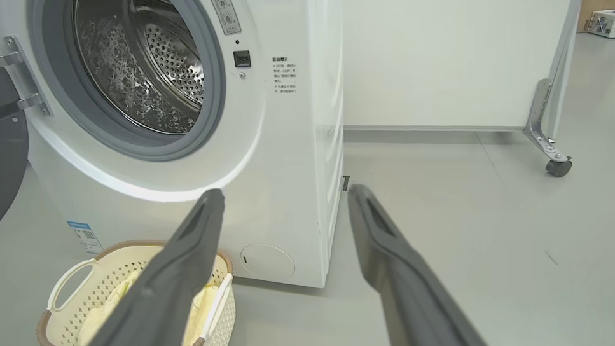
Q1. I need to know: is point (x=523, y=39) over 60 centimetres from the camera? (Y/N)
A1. Y.

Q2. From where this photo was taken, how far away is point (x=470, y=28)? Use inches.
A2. ~34.6 inches.

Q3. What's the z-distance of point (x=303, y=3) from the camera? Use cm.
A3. ~33.4 centimetres.

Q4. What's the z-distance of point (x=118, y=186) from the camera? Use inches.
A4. ~22.2 inches.

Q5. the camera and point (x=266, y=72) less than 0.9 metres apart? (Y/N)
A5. Y.

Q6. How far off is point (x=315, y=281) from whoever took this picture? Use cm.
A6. ~59.4 centimetres.

